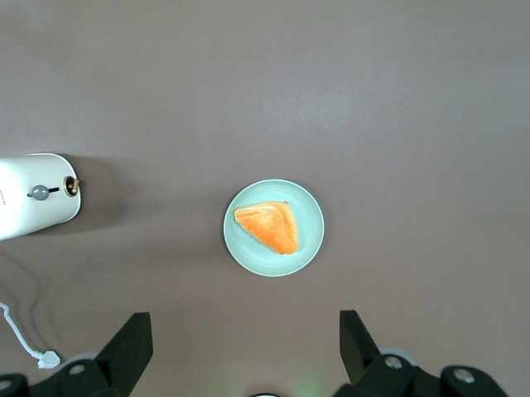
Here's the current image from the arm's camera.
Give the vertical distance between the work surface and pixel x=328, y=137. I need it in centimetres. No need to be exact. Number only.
0

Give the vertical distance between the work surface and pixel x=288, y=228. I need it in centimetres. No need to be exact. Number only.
3

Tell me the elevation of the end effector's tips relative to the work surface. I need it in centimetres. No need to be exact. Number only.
49

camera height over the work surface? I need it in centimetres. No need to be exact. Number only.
64

